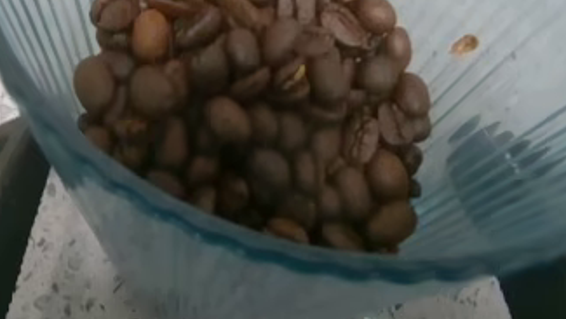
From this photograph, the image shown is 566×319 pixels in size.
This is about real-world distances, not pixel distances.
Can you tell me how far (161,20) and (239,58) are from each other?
0.72 inches

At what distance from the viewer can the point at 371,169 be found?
122 millimetres

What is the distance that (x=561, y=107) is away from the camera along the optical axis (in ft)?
0.311

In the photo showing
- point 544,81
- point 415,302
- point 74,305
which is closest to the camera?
point 544,81

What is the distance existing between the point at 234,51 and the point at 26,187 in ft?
0.160

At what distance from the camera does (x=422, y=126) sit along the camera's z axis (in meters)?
0.131

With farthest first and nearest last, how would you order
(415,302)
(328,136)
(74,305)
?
1. (415,302)
2. (74,305)
3. (328,136)

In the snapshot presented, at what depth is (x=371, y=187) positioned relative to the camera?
0.122m

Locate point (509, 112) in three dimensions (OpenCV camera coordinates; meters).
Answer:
(0.040, -0.008, 0.108)

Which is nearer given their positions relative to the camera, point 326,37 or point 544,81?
point 544,81

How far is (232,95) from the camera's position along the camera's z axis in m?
0.115

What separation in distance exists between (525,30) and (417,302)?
0.278 ft

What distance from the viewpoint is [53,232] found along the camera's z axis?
14.8cm

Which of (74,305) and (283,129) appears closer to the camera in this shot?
(283,129)

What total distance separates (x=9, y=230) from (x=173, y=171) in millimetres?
32

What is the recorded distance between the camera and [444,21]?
0.401 ft

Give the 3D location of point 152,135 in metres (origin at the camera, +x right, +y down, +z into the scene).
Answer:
(-0.026, -0.005, 0.109)

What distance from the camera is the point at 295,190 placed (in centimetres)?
11.4

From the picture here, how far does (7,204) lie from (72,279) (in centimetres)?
5.7

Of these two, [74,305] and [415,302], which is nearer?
[74,305]

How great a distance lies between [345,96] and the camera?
12.0 cm

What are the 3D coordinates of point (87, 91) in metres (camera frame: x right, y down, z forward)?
(-0.038, -0.013, 0.108)

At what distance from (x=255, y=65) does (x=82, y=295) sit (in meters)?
0.078
